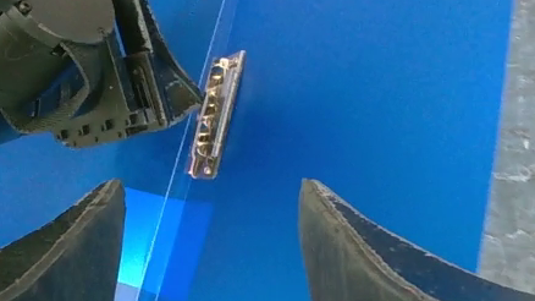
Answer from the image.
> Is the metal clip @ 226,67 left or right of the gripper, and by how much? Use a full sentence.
For the fingers to line up with the metal clip @ 226,67, the hand should shift 1.0cm to the right.
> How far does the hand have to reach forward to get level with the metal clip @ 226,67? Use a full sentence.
The metal clip @ 226,67 lies ahead of the gripper tips, along the gripper axis, by 20.4cm.
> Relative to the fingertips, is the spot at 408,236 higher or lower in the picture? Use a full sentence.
The spot at 408,236 is lower in the picture.
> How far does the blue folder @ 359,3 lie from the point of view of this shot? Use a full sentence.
The blue folder @ 359,3 appears at a camera distance of 30.5cm.
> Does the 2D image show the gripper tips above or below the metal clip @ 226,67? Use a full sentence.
In the 2D image, the gripper tips are below the metal clip @ 226,67.
